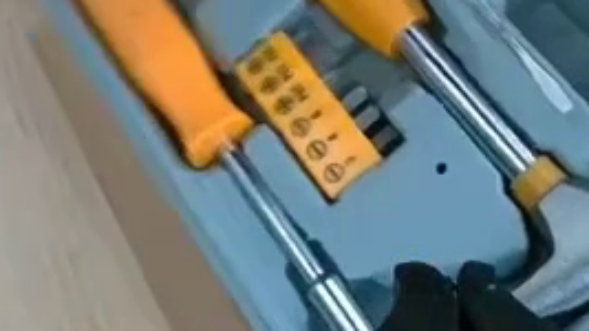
The spot at (395, 186) appears at a camera distance of 0.18 metres.
Along the camera's viewing axis, the spot at (301, 29) is 0.19 metres out.
From the viewpoint of this photo, the spot at (283, 38) is 0.19 metres away.
The vector from the spot at (561, 248) to the spot at (283, 38) has a length of 0.09 metres.
Between the spot at (210, 190) and the spot at (561, 248), the one closer to the camera is the spot at (561, 248).
The distance between the lens and the spot at (263, 118) is 0.19 metres.
